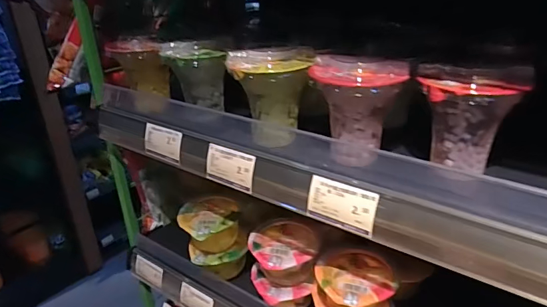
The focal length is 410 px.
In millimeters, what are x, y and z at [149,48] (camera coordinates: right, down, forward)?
(-149, -126, 499)

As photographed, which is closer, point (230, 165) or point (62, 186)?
point (230, 165)

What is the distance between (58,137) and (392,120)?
209.8 centimetres

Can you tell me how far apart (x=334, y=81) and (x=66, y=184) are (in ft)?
7.38

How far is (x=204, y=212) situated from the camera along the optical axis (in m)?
0.58

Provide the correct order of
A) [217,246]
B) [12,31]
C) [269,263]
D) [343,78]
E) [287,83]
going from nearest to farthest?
1. [343,78]
2. [287,83]
3. [269,263]
4. [217,246]
5. [12,31]

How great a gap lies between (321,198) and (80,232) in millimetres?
2307

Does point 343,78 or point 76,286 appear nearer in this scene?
point 343,78

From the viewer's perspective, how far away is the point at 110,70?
626mm

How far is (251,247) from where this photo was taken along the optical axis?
0.51m

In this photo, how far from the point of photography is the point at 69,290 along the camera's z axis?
225.9 cm

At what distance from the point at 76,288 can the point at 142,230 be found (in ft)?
5.89

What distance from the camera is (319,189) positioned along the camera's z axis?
15.13 inches

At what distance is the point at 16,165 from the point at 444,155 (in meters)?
2.22

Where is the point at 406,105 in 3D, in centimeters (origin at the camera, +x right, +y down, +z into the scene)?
(15.1, -5.5, 47.0)

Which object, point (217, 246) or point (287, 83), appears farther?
point (217, 246)

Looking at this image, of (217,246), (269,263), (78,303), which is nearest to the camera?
(269,263)

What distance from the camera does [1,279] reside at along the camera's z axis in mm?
2057

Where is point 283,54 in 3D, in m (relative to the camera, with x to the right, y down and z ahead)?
(0.010, -0.098, 0.409)

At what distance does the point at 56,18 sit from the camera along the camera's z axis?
0.62m

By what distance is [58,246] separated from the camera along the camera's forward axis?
2.25 m

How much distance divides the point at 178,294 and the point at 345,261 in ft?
0.98

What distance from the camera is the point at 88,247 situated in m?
2.38
